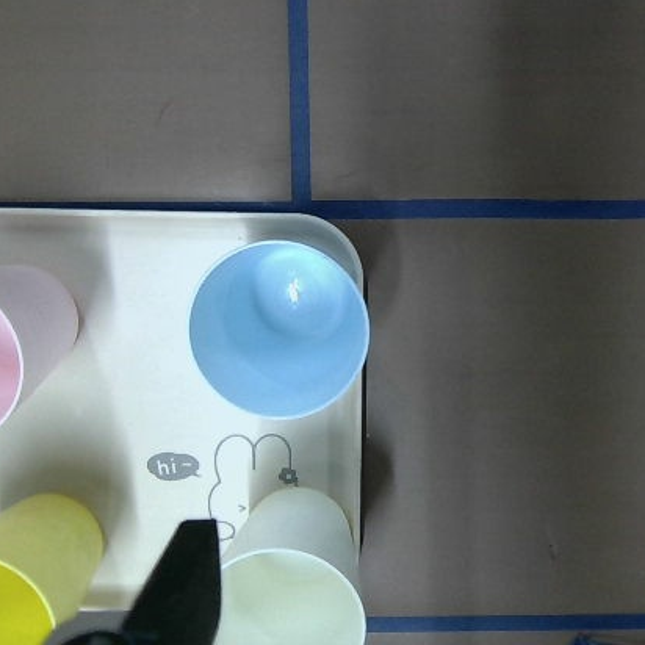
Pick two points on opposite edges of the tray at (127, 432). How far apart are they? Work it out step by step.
Real span ~ 22.5 cm
Edge pixels: (121, 608), (124, 212)
Span in pixels = sqrt((124 - 121)**2 + (608 - 212)**2) = 396 px
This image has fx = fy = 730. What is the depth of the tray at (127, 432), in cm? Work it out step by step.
Distance from the camera = focal length * real span / span in pixels = 730 * 22.5 / 396 = 41.5 cm
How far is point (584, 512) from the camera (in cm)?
40.9
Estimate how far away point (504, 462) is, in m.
0.40
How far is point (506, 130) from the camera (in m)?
0.37
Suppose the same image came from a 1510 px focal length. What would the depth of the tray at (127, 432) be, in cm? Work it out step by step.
Distance from the camera = focal length * real span / span in pixels = 1510 * 22.5 / 396 = 85.8 cm
